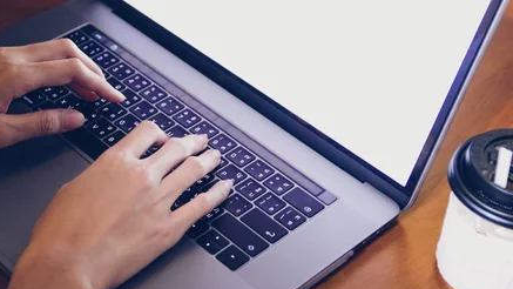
1. What's the distance from my viewpoint to the keyboard key at column 240, row 235? (in millimeters) Digits only.
845
2. So how far is the laptop keyboard at column 180, row 116 from the laptop trackpad at column 0, row 187? (in millimeters) Digits only.
152
3. Are the camera and the laptop keyboard separated by more than 500 mm? Reply YES or NO.
YES
4. Estimate how far from the lens the laptop trackpad is. (in millimeters) Digits only.
893
5. I'm checking: the spot at pixel column 326, row 241 further than 1800 mm from the camera? Reply YES or NO.
NO
6. Let me know whether the spot at pixel column 453, row 241 is farther from the camera than 600 mm. Reply YES or NO.
YES
7. What distance is the spot at pixel column 420, row 146 from the camera at? (in millimeters) Digits only.
820
